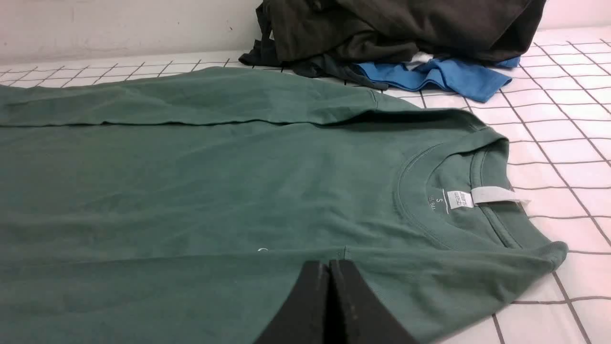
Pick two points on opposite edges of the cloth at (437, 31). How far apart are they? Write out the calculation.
Physical size ≈ 34.3 cm
Endpoints: (274, 31), (534, 31)
Size in pixels = 534 - 274 = 260 px
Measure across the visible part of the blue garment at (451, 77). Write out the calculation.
Physical size ≈ 18.2 cm
Endpoints: (361, 63), (502, 85)
Size in pixels = √((502 - 361)² + (85 - 63)²) = 143 px
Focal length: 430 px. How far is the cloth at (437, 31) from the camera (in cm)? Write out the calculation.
Distance = focal length × physical size / size in pixels = 430 × 34.3 / 260 = 56.7 cm
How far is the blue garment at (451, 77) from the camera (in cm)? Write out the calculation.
Distance = focal length × physical size / size in pixels = 430 × 18.2 / 143 = 54.7 cm
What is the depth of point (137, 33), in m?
0.74
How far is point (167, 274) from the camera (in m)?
0.32
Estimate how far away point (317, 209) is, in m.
0.38
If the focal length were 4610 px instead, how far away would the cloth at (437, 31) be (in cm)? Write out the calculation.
Distance = focal length × physical size / size in pixels = 4610 × 34.3 / 260 = 608.2 cm
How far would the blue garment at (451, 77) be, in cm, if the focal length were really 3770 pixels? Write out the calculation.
Distance = focal length × physical size / size in pixels = 3770 × 18.2 / 143 = 479.8 cm
